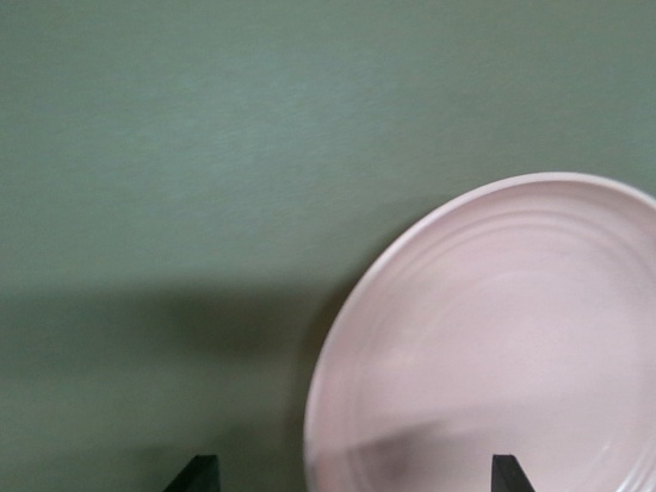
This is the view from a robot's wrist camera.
In the left-right direction, the pink plate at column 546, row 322 is displaced from the claw by 0.081 m right.
For the fingertips to be even with the pink plate, the arm must advance 0.042 m.
